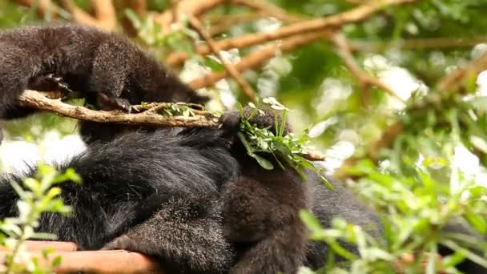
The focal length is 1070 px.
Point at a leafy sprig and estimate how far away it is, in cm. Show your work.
Location: (275, 141)
Endpoints: (239, 109), (332, 188)
Apparent size = √((332 - 239)² + (188 - 109)²) = 122 px
Physical size ≈ 17.0 cm
Distance = focal length × physical size / apparent size = 1070 × 17.0 / 122 = 149.1 cm
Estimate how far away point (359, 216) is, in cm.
172.1
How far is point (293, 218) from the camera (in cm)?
147.3
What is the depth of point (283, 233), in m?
1.46
